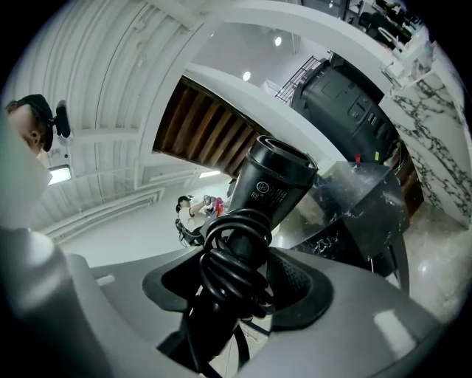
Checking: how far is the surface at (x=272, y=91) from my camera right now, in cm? About 416.8cm
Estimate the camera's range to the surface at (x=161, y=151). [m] About 1.776m
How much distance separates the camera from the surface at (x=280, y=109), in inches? About 28.2in
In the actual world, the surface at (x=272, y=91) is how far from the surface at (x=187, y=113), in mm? About 5038mm
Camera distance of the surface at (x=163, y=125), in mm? About 1591mm
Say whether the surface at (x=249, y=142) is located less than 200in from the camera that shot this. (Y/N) Y
